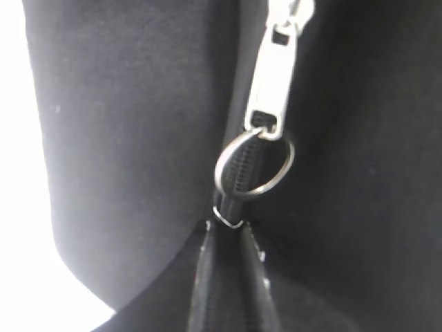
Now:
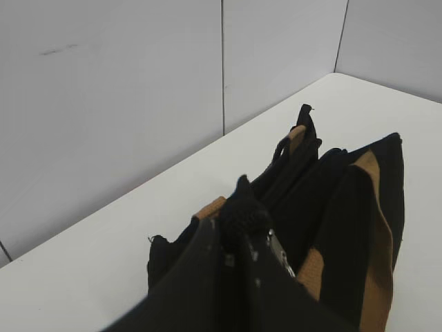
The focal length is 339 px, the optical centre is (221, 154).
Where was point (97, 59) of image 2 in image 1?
out of view
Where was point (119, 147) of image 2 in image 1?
out of view
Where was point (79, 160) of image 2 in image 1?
out of view
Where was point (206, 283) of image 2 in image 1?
on the gripper
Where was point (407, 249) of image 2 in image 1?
out of view
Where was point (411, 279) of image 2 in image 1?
out of view
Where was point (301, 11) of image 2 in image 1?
out of view
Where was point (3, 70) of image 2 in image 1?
out of view
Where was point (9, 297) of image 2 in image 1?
out of view
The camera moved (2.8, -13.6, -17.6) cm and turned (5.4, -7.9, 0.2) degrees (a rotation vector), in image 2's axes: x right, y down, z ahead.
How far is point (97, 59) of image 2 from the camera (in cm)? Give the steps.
Match in image 1: out of view, so can't triangulate
Depth ≈ 42.1 cm
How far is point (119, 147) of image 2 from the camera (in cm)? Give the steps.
Match in image 1: out of view, so can't triangulate
Depth ≈ 50.3 cm
